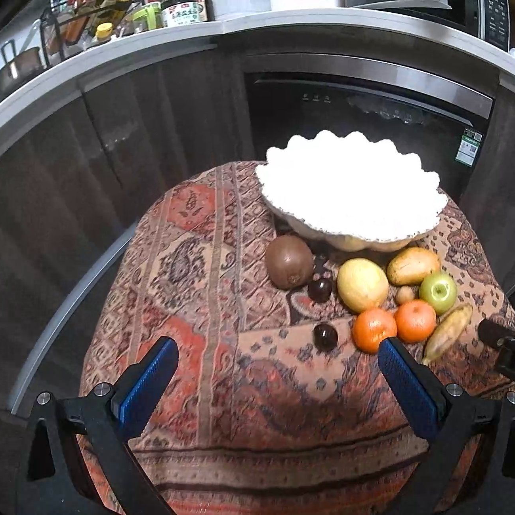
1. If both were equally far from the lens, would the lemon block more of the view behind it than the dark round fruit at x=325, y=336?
yes
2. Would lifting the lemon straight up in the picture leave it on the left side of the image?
no
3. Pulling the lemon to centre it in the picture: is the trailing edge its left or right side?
right
